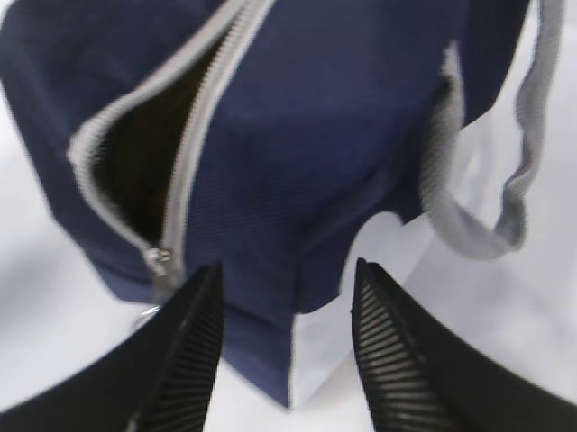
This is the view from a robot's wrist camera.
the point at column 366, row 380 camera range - 106 mm.
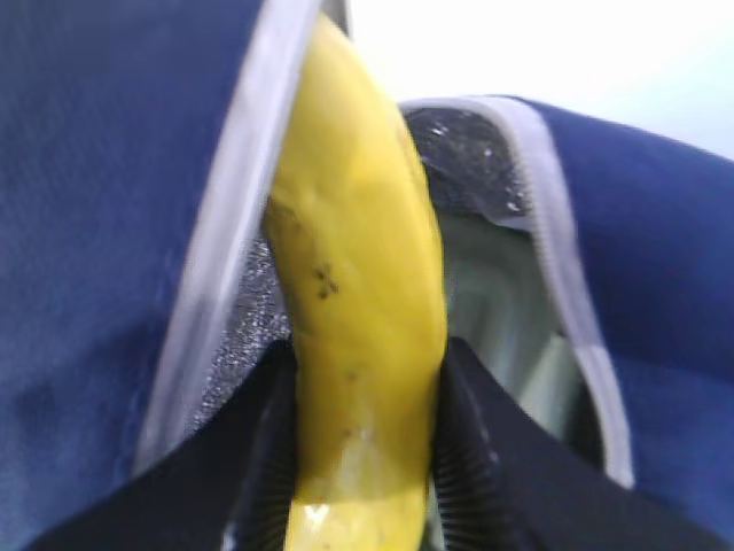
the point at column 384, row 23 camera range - 341 mm.
